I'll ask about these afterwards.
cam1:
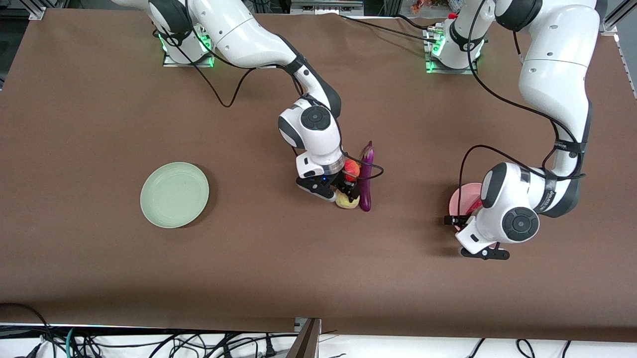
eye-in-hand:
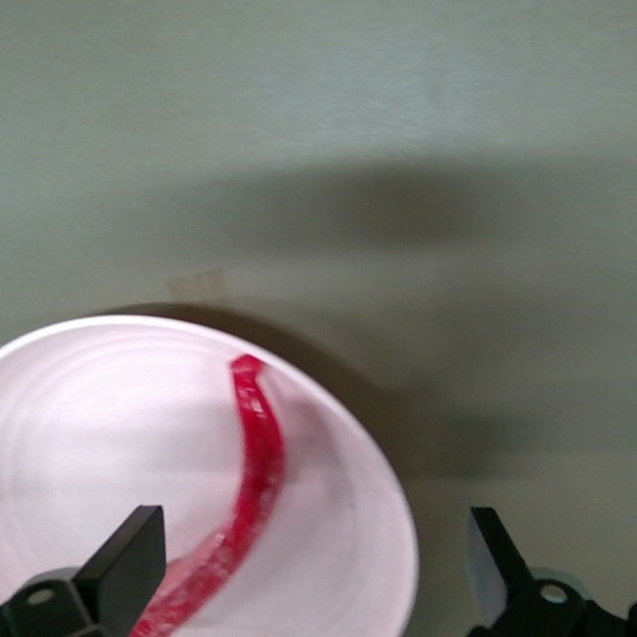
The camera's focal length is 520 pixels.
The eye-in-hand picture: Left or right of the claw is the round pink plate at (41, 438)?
left
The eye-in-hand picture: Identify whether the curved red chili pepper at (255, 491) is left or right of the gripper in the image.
left
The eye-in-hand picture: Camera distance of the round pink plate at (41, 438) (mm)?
212 mm
